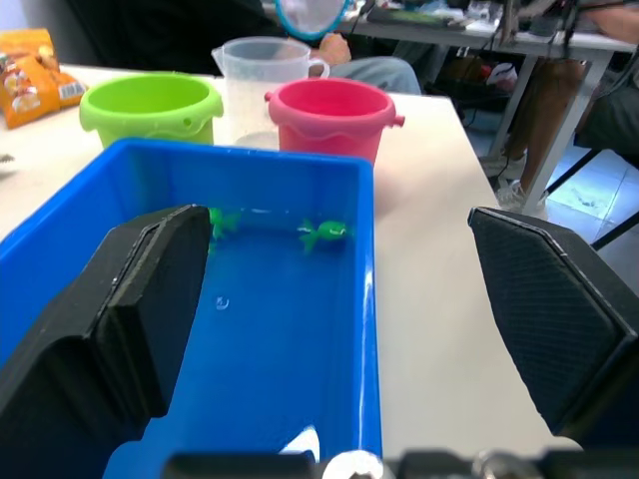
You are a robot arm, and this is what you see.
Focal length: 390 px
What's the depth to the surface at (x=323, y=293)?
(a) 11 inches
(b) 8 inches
a
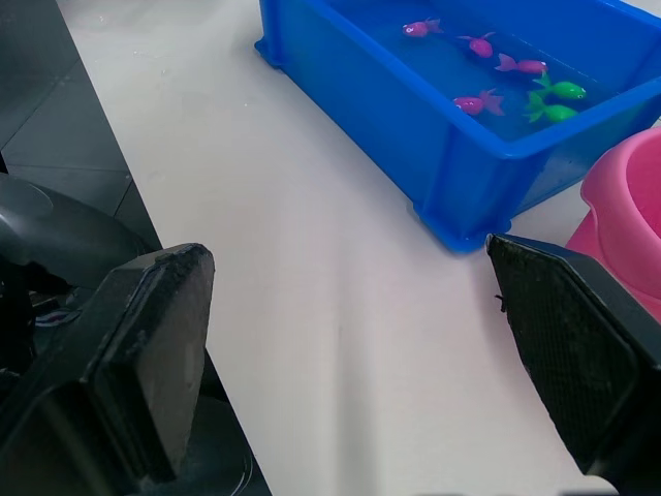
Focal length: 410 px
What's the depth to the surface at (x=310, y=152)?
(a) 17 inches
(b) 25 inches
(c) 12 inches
c
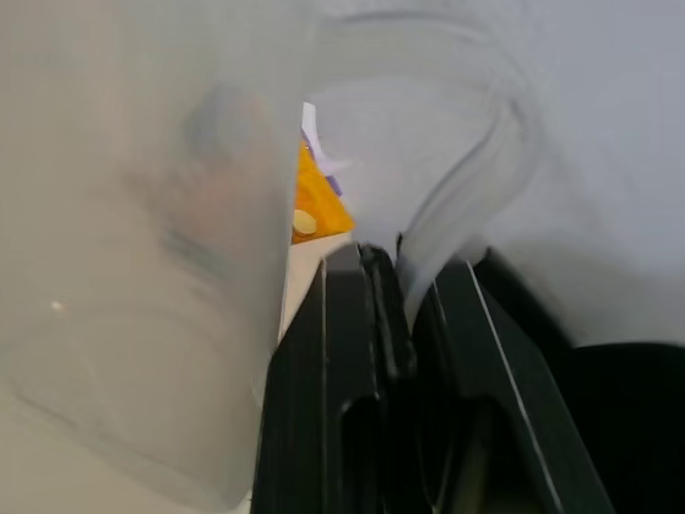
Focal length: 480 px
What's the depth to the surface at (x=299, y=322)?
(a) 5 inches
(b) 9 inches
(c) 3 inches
c
